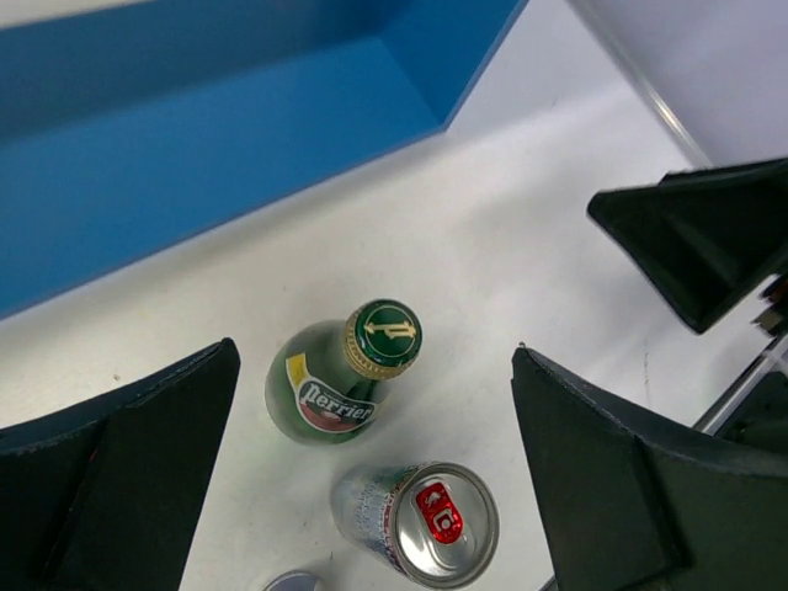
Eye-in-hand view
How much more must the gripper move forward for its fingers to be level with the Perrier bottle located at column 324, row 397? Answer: 21 millimeters
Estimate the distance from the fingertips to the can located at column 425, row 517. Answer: 98 millimeters
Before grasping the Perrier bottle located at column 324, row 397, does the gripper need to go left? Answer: Yes
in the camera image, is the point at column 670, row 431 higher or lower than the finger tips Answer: Lower
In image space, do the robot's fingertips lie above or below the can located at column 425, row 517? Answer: Above
